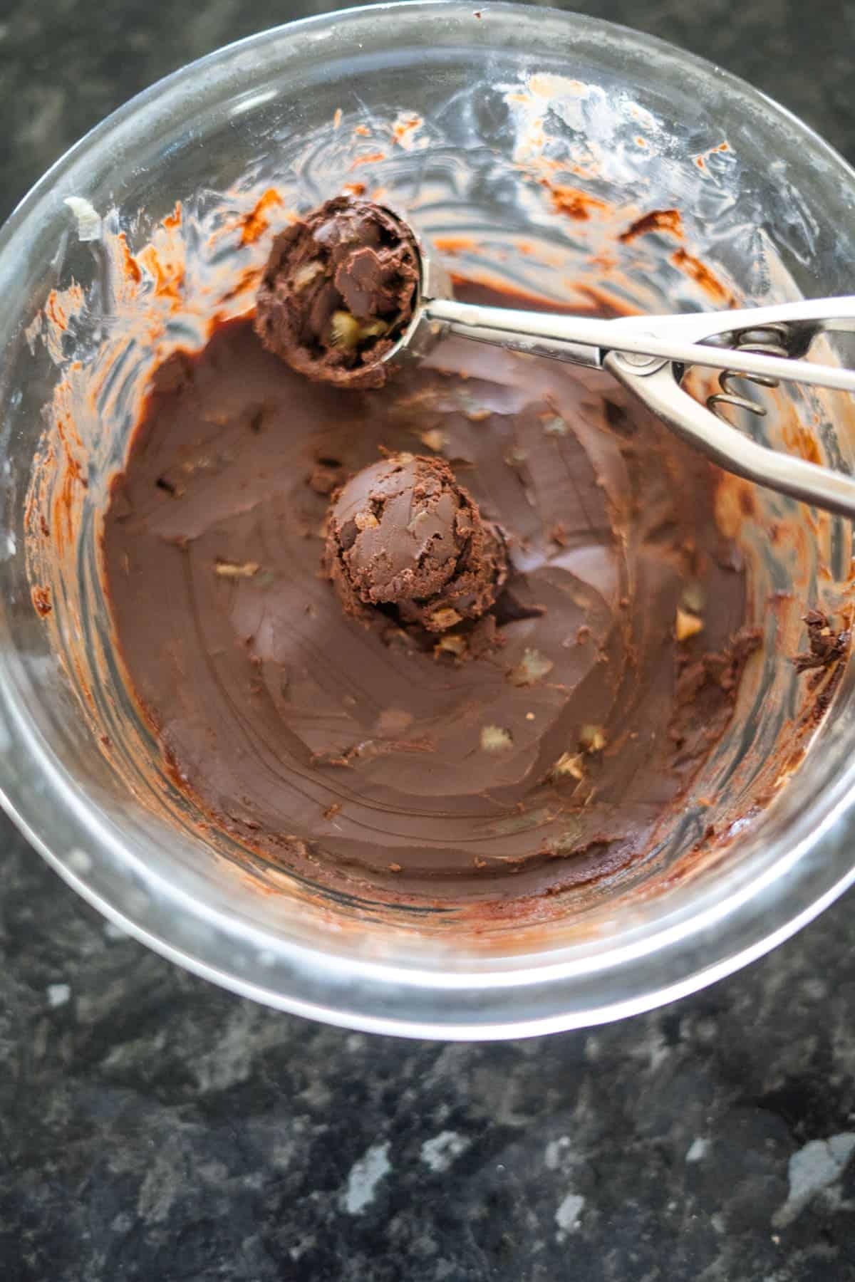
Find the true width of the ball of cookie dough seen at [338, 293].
4cm.
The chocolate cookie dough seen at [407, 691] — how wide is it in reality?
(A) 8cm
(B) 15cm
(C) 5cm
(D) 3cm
B
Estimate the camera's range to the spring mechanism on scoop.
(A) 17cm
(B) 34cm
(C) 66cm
B
